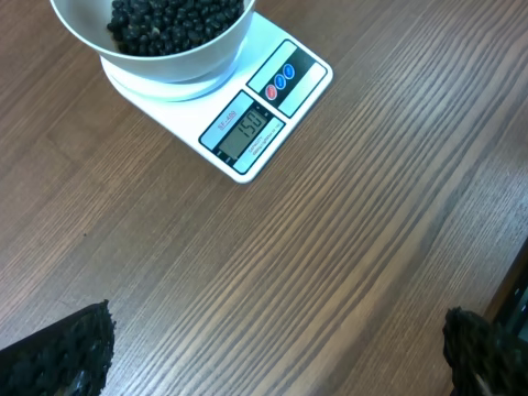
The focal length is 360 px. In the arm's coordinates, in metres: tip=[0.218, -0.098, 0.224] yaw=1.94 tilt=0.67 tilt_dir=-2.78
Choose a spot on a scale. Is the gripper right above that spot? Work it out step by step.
Scale: at (233, 111)
Going straight down, the gripper lands at: (283, 291)
Offset right in the image ≈ -0.048 m
Offset up in the image ≈ 0.166 m
Image right, in the arm's axes = (cos(yaw), sin(yaw)) = (cos(1.94), sin(1.94)) = (-0.361, 0.933)
Image up, in the arm's axes = (-sin(yaw), cos(yaw)) = (-0.933, -0.361)
Move = offset right × image right + offset up × image up = -0.048 × (-0.361, 0.933) + 0.166 × (-0.933, -0.361) = (-0.138, -0.105) m
New position = tip + move = (0.218, -0.098) + (-0.138, -0.105) = (0.080, -0.203) m
Length of the move = √((-0.138)² + (-0.105)²) = 0.173 m
Lined up (within 0.02 m)? 0.173 ≥ 0.02, so no
